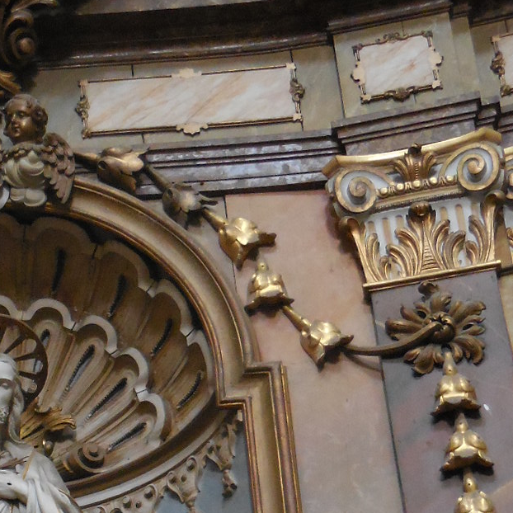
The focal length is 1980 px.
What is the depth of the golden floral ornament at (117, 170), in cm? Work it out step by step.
Edge pixels: (97, 159), (140, 173)
Actual size: about 17.9 cm
Size in pixels = sqrt((140 - 97)^2 + (173 - 159)^2) = 45 px
Depth = focal length * actual size / size in pixels = 1980 * 17.9 / 45 = 787.6 cm
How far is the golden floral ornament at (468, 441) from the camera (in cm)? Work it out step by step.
Edge pixels: (460, 413), (460, 469)
Actual size: about 20.4 cm
Size in pixels = 469 - 413 = 56 px
Depth = focal length * actual size / size in pixels = 1980 * 20.4 / 56 = 721.3 cm
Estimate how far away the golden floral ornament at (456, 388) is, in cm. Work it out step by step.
Edge pixels: (448, 351), (448, 413)
Actual size: about 21.1 cm
Size in pixels = 413 - 351 = 62 px
Depth = focal length * actual size / size in pixels = 1980 * 21.1 / 62 = 673.8 cm
